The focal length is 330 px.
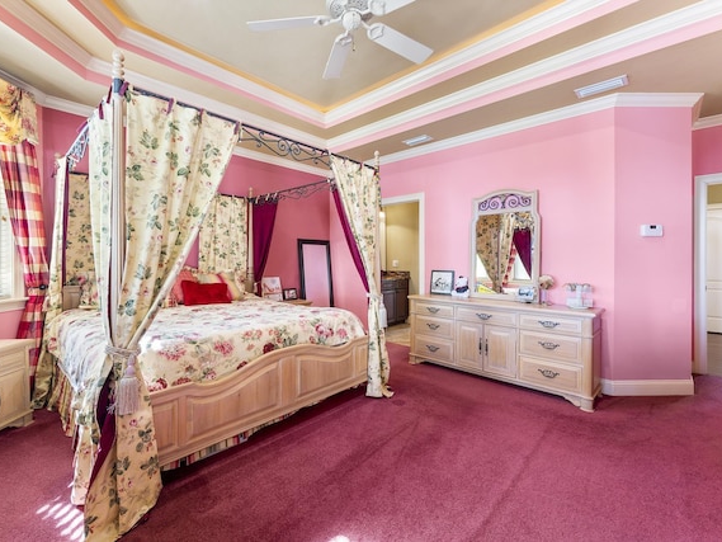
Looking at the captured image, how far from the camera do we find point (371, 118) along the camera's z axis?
4.15m

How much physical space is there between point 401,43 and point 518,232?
2.48m

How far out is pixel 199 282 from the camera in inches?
152

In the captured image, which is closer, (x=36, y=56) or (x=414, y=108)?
(x=36, y=56)

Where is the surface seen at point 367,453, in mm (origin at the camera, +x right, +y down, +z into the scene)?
(40, 1251, 2286)

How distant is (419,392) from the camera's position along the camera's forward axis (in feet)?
10.9

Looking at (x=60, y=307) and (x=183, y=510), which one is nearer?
(x=183, y=510)

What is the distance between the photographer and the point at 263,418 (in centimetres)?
243

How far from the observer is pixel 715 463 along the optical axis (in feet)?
7.29

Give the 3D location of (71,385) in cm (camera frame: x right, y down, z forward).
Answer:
(-198, 78, 221)

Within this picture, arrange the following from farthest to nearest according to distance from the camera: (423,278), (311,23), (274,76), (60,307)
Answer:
(423,278) > (274,76) > (60,307) > (311,23)

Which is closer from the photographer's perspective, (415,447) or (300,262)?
(415,447)

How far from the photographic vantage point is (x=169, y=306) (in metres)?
3.37

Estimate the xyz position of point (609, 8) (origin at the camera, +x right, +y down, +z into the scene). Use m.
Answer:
(1.73, -1.83, 2.38)

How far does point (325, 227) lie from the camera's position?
18.9 feet

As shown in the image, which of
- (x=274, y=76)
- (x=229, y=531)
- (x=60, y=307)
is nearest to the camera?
(x=229, y=531)

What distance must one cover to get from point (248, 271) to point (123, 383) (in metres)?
3.08

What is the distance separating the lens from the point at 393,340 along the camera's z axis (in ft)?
18.0

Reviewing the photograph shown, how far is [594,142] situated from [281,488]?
4063 millimetres

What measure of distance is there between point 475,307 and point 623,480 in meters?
1.89

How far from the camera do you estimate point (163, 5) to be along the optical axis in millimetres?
2498

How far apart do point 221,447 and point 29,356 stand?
6.41 ft

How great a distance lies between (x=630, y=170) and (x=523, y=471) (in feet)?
9.74
